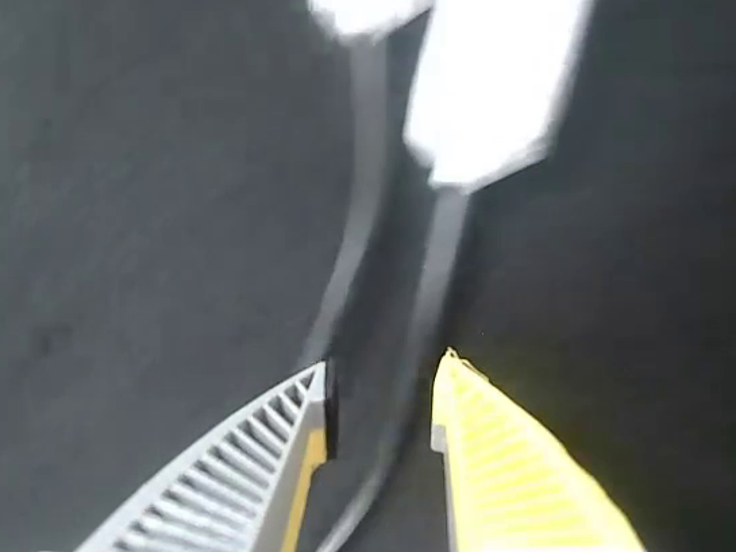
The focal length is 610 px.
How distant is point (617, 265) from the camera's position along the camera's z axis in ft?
0.489

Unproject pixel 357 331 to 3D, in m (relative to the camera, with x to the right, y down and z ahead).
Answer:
(-0.003, 0.015, 0.163)

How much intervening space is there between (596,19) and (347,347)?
4.27 inches

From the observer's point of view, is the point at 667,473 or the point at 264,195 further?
the point at 264,195

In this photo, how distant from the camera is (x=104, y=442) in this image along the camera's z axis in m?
0.176

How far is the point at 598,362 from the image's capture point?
0.145m

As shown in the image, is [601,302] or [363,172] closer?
[601,302]

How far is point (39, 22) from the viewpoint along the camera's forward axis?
0.728ft

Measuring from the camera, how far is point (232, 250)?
0.179m

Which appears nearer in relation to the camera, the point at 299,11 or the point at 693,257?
the point at 693,257

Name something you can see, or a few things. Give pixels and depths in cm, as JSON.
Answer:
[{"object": "sockets", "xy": [497, 76], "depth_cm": 15.0}]

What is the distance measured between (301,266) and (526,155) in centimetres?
6.6

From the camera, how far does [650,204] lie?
0.493 feet

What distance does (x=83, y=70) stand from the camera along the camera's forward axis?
21.1cm

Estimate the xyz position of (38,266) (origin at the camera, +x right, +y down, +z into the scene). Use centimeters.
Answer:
(-10.6, -0.3, 19.7)

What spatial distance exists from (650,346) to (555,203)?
1.62 inches

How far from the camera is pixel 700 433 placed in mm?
136
